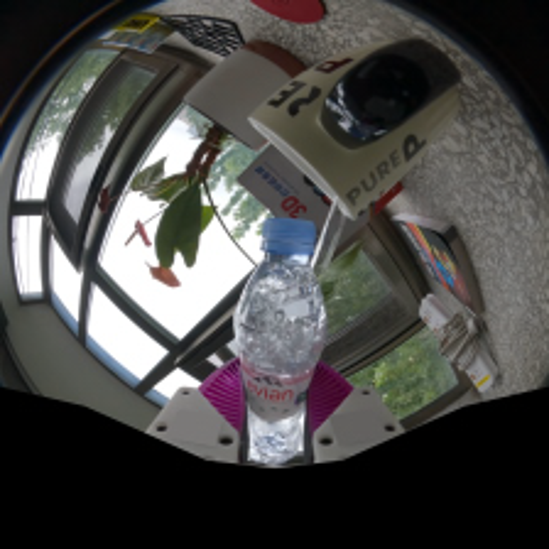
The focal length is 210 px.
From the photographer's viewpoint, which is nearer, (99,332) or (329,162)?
(329,162)

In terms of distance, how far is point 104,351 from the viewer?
44.30 inches

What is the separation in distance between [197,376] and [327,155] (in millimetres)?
1077

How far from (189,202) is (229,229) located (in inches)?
14.67

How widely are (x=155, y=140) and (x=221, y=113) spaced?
517 millimetres

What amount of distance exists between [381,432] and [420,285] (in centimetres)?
75.7

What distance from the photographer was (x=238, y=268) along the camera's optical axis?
70.7 centimetres

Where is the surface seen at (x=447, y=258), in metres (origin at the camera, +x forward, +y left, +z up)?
(0.269, -0.288, 0.025)

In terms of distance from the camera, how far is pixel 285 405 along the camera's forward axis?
106 mm

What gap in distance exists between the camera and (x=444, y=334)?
0.32 m

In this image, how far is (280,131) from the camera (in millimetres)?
66

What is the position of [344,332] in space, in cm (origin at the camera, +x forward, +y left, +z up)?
(80.4, -27.7, -23.2)

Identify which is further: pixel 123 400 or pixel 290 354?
pixel 123 400

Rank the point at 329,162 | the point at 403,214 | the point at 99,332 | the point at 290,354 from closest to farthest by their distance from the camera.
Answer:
the point at 329,162
the point at 290,354
the point at 403,214
the point at 99,332

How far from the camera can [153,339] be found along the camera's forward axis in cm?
93.5

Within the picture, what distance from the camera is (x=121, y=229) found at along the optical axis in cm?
67.8

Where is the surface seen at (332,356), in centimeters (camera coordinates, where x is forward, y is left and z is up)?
(86.5, -25.0, -36.1)

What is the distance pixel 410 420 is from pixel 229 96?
118.7cm

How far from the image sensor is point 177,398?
0.09 m

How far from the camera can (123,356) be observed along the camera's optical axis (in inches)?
42.94

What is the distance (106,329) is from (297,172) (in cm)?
136.9

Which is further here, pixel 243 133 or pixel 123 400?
pixel 123 400

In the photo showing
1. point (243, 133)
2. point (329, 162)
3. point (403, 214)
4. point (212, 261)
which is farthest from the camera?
point (212, 261)
